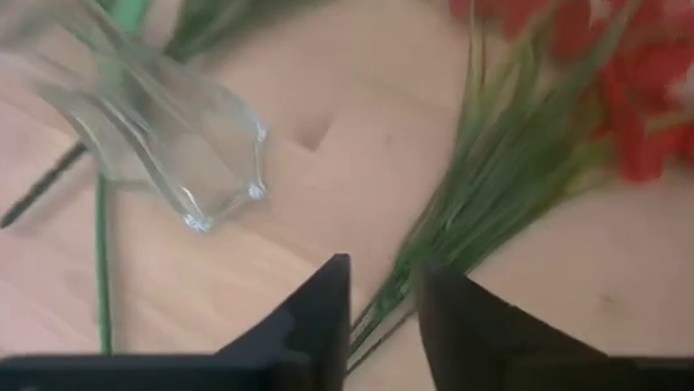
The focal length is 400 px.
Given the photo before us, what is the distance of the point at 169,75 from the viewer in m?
0.182

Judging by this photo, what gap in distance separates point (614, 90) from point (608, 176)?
4.0cm

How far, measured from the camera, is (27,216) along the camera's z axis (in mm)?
185

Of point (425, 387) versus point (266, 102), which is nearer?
point (425, 387)

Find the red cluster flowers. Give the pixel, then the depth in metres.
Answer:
(498, 169), 0.175 metres

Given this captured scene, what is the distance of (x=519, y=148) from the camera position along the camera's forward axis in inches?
6.87

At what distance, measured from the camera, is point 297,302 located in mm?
73

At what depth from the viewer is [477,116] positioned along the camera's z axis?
7.31 inches

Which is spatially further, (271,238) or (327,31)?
(327,31)

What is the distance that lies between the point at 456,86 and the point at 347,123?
5.5 centimetres

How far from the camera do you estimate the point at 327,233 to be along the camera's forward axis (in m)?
0.177

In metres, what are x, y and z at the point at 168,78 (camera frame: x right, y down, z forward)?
(-0.080, -0.053, 0.181)

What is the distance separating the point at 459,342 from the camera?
0.248 ft

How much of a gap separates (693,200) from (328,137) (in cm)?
16.5

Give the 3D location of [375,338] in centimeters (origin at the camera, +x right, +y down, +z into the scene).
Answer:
(1.2, 6.0, 16.6)

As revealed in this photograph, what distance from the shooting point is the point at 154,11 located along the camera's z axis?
20.7cm

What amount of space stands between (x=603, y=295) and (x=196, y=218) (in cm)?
18.0
